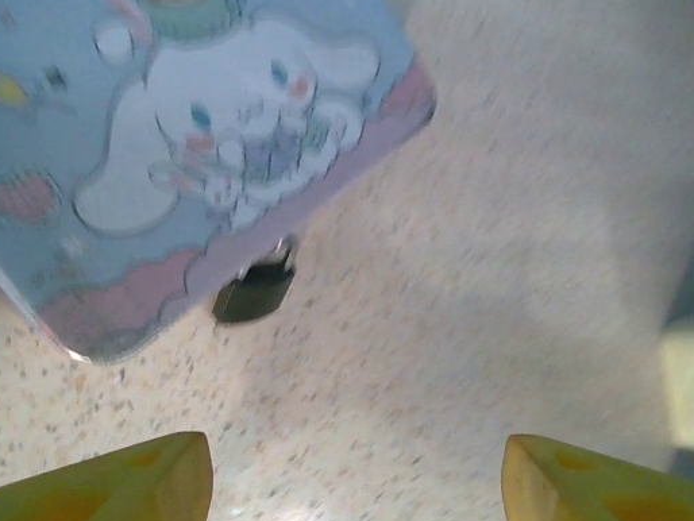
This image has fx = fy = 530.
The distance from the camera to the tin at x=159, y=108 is 157 mm.
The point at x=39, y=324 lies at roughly 133 mm from the camera.
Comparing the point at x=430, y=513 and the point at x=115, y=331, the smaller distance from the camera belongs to the point at x=115, y=331.
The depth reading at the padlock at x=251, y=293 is 220 mm.
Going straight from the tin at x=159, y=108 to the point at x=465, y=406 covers 246 mm.
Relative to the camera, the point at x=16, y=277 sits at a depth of 131 mm.
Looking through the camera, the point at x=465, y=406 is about 318 mm away.
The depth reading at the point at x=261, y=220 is 172 mm.
